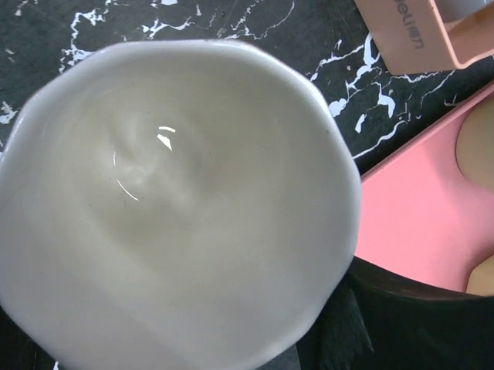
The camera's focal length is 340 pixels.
- If each half of the frame held a separate inventory, which half's inventory, right or left, would contain the white cup at (169,269)?
- left
- If one arm comes in from the left edge of the photo and another from the right, which arm is nearer to the white cup at (169,269), left or right?
- left
